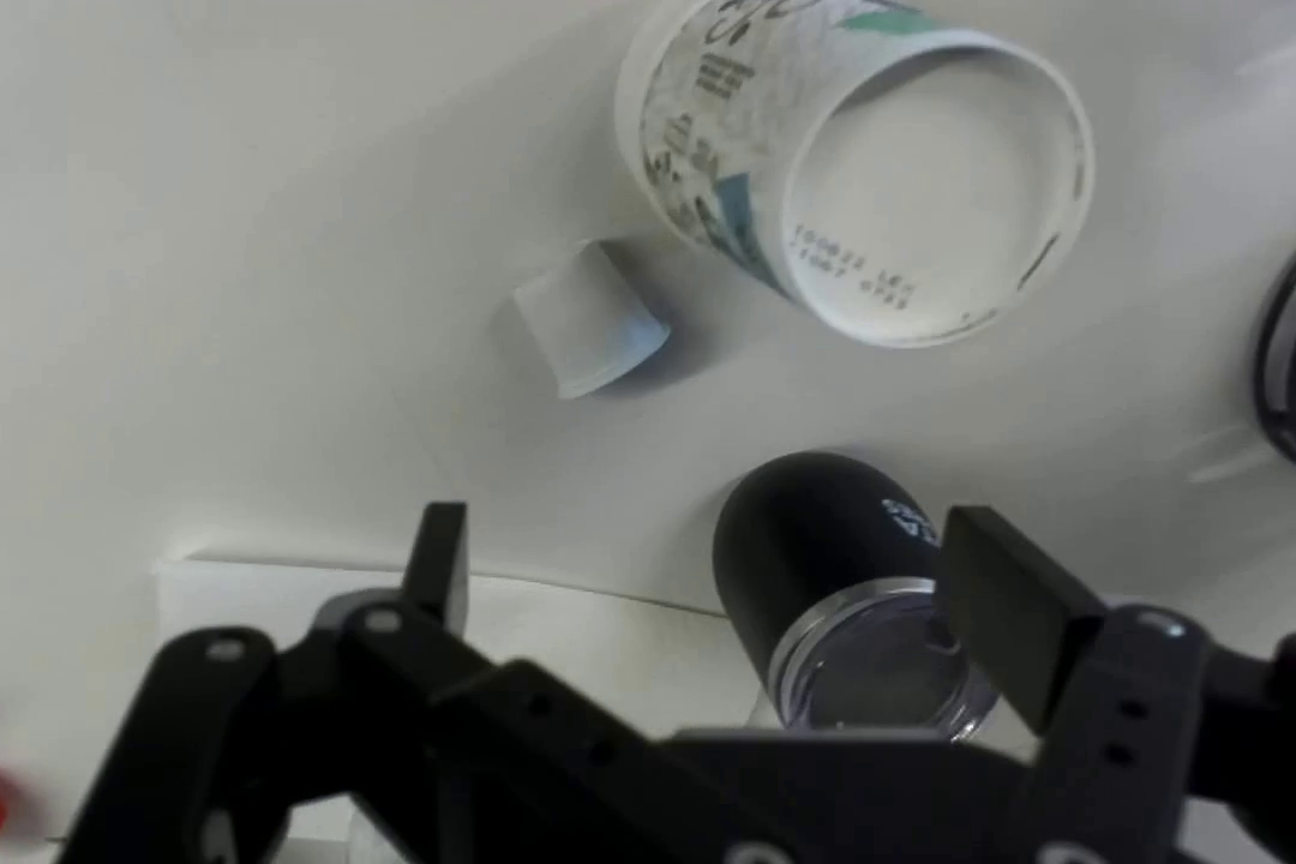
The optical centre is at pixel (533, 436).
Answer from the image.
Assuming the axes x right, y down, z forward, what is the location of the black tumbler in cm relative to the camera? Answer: (11.0, 3.6, 33.2)
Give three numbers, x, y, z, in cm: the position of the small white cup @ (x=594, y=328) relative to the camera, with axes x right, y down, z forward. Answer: (2.2, -3.9, 31.9)
